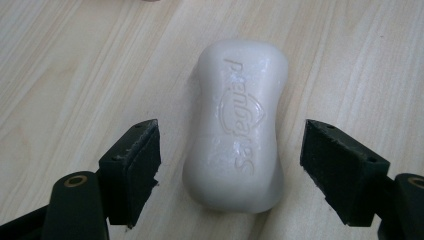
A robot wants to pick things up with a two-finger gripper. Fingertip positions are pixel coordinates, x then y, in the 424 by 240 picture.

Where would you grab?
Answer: [[184, 121], [291, 130]]

